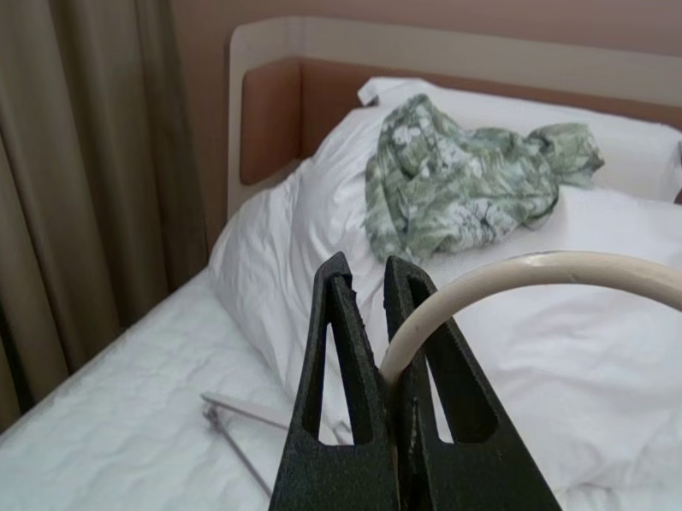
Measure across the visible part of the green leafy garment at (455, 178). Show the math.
True size ≈ 40.0 cm
Edges: (366, 176), (589, 183)
Size in the image = √((589 − 366)² + (183 − 176)²) = 223 px
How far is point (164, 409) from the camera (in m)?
1.00
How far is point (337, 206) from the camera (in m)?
0.94
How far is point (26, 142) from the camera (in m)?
1.51
